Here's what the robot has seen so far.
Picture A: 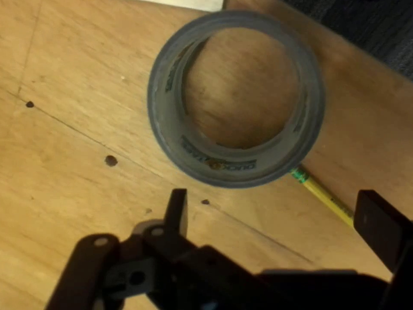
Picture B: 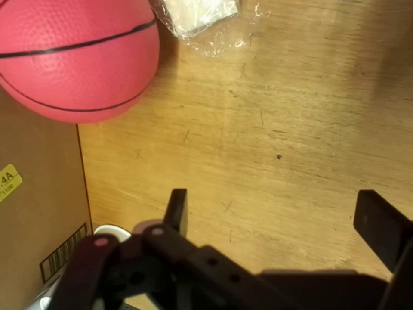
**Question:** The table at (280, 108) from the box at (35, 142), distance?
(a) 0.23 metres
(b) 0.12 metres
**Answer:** a

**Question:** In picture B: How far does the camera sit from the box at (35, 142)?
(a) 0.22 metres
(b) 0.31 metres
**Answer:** b

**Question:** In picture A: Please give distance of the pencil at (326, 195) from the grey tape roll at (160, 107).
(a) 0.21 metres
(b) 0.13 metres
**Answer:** b

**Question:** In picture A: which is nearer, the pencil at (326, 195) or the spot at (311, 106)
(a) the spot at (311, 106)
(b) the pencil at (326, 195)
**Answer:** a

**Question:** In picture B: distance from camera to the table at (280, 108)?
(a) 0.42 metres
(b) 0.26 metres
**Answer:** b

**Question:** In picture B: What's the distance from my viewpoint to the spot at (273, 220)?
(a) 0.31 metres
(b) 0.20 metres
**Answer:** a

